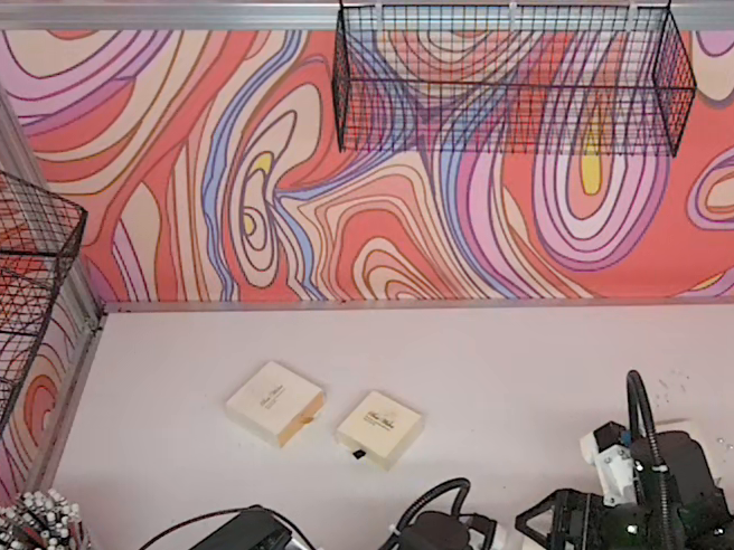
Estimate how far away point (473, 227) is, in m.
1.164
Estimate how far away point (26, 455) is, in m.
1.086
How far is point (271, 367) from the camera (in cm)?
110.9
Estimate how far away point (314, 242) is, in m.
1.175
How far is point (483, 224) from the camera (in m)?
1.159
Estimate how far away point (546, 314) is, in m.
1.257
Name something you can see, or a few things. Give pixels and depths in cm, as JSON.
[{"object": "cream jewelry box", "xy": [278, 401], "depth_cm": 106.5}, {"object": "small cream jewelry box", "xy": [378, 428], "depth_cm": 104.3}]
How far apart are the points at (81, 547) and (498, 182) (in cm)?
68.3
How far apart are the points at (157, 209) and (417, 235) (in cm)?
36.1
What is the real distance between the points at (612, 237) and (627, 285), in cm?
8.9
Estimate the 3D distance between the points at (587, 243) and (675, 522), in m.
0.565
